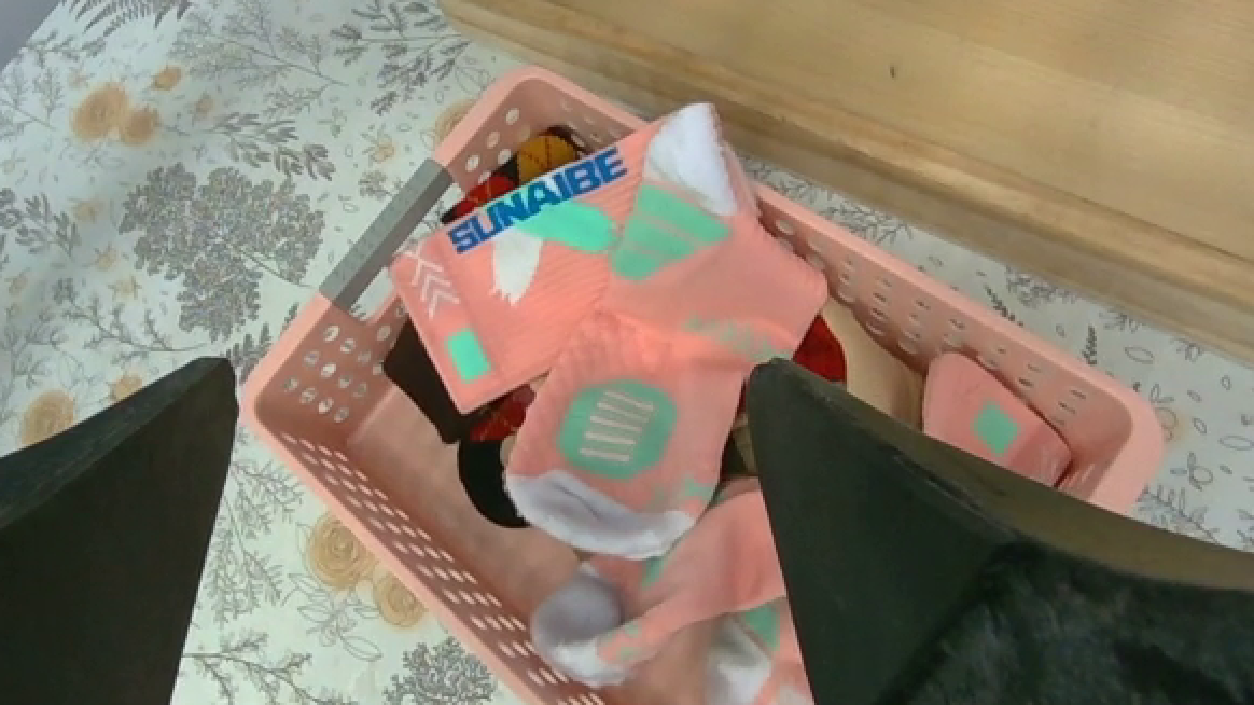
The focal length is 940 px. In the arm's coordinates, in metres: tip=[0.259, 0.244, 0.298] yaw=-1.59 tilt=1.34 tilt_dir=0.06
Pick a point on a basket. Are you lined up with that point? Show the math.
Basket: pixel (350, 436)
Spot straight below the gripper: (694, 563)
Offset right in the picture ≈ -0.176 m
Offset up in the picture ≈ 0.079 m
Picture right, in the arm's axes = (cos(yaw), sin(yaw)) = (cos(-1.59), sin(-1.59)) = (-0.019, -1.000)
Picture up, in the arm's axes = (-sin(yaw), cos(yaw)) = (1.000, -0.019)
Move = offset right × picture right + offset up × picture up = -0.176 × (-0.019, -1.000) + 0.079 × (1.000, -0.019) = (0.082, 0.174) m
New position = tip + move = (0.259, 0.244) + (0.082, 0.174) = (0.341, 0.418) m
Distance to move = √(0.082² + 0.174²) = 0.192 m
Lined up (within 0.02 m)? 0.192 ≥ 0.02, so no
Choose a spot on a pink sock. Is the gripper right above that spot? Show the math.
Pink sock: pixel (979, 417)
Spot straight below the gripper: (694, 563)
Offset right in the picture ≈ 0.107 m
Offset up in the picture ≈ 0.050 m
Picture right, in the arm's axes = (cos(yaw), sin(yaw)) = (cos(-1.59), sin(-1.59)) = (-0.019, -1.000)
Picture up, in the arm's axes = (-sin(yaw), cos(yaw)) = (1.000, -0.019)
Move = offset right × picture right + offset up × picture up = 0.107 × (-0.019, -1.000) + 0.050 × (1.000, -0.019) = (0.048, -0.108) m
New position = tip + move = (0.259, 0.244) + (0.048, -0.108) = (0.307, 0.136) m
Distance to move = √(0.048² + (-0.108)²) = 0.118 m
Lined up (within 0.02 m)? 0.118 ≥ 0.02, so no
